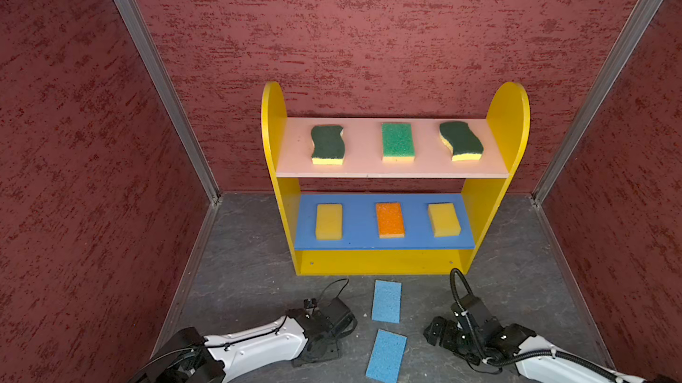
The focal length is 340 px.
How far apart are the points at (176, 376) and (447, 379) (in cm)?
62.1
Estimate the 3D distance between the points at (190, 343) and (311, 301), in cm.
38.2
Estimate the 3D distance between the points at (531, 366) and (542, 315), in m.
0.435
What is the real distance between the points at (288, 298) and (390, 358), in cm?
33.5
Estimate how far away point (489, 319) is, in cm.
68.3
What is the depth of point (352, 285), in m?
1.003
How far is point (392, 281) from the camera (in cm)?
100.6
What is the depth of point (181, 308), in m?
0.985
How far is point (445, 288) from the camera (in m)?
1.009
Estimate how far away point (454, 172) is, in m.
0.721
